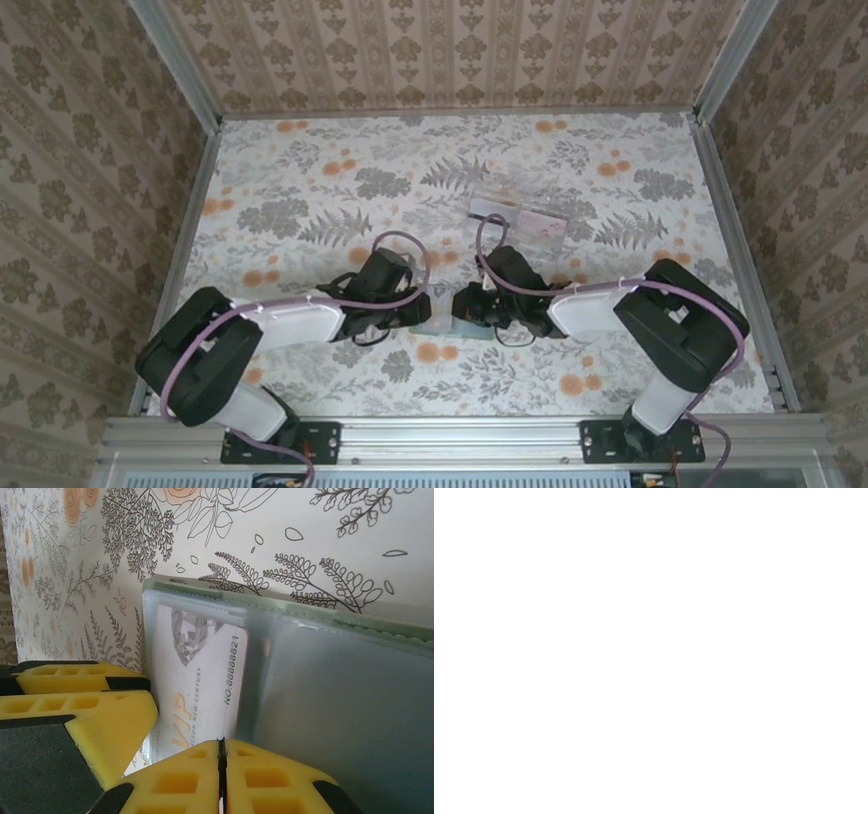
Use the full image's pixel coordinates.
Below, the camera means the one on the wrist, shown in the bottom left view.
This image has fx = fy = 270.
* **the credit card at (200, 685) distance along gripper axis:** 0.021 meters.
